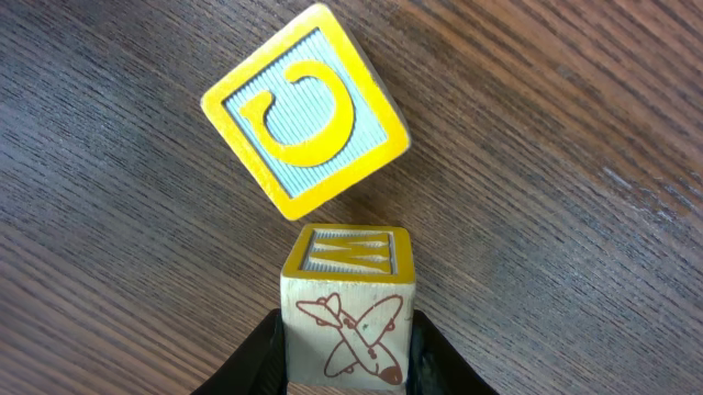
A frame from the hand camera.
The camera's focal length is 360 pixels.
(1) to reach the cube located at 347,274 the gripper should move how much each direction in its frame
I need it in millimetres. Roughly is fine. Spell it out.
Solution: right zero millimetres, up twenty-two millimetres, back seven millimetres
